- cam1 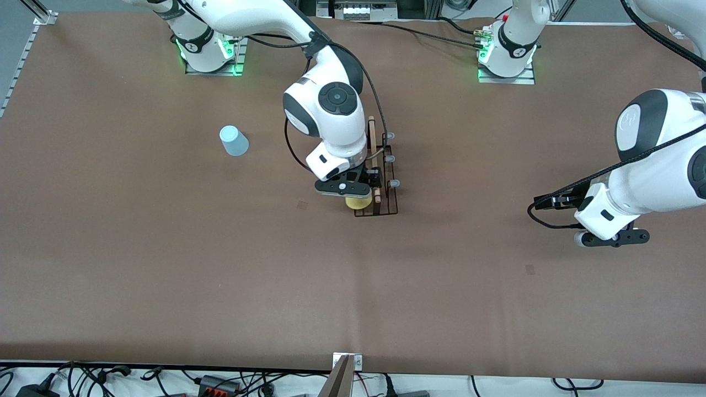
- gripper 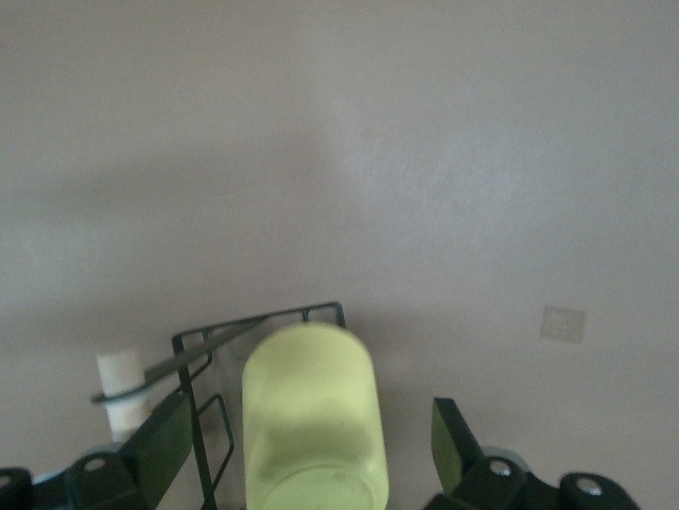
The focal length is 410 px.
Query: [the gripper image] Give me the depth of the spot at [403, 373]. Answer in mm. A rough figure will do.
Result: About 304 millimetres
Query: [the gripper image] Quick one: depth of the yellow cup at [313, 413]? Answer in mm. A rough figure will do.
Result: About 170 millimetres
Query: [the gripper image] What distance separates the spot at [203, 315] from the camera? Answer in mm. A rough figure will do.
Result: About 318 millimetres
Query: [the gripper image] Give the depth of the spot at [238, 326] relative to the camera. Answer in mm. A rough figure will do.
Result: About 311 millimetres
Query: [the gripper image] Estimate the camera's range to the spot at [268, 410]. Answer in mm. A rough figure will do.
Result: About 178 millimetres
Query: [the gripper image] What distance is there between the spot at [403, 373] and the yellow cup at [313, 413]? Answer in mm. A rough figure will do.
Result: About 147 millimetres
